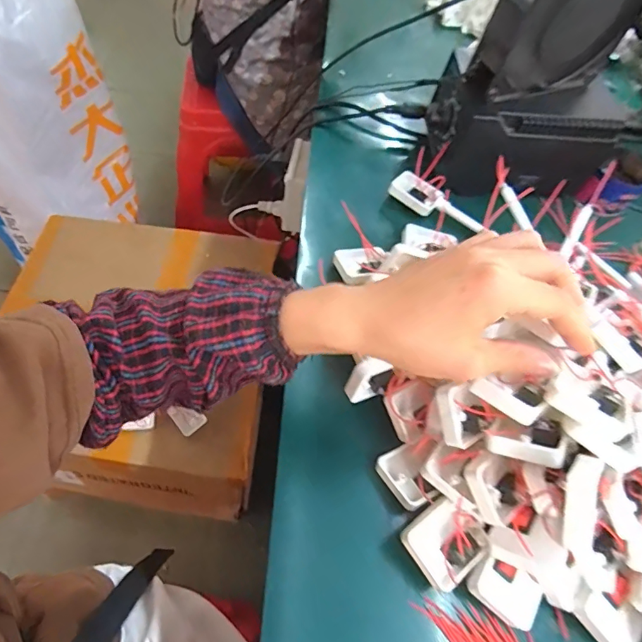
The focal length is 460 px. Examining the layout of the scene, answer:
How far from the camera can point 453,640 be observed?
287 mm

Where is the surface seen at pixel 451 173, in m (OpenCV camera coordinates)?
(0.124, -0.149, 0.494)

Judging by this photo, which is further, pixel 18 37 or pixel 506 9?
pixel 18 37

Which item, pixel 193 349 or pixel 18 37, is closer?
pixel 193 349

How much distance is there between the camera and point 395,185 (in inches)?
18.94

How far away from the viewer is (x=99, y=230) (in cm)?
78.0

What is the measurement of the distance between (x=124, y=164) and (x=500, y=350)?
971mm

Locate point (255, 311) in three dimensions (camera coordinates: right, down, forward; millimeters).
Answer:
(-42, -6, 268)

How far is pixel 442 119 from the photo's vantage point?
496 mm

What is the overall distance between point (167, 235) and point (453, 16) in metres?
0.57

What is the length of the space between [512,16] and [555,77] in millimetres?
86

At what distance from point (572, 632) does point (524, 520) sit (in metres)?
0.07

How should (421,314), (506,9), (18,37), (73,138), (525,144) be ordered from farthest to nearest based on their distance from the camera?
(73,138)
(18,37)
(525,144)
(506,9)
(421,314)

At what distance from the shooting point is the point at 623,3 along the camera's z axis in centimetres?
42.9

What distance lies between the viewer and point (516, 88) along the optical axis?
17.75 inches

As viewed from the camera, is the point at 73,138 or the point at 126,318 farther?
the point at 73,138

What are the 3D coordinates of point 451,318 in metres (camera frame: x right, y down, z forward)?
(0.062, -0.001, 0.246)

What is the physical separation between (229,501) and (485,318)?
23.90 inches

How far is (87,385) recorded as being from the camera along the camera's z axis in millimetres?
279

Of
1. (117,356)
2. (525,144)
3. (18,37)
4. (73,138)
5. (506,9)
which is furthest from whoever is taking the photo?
(73,138)

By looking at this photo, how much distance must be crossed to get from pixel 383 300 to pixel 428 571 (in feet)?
0.56

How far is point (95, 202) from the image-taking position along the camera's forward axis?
0.97 meters

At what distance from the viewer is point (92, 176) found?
0.93m
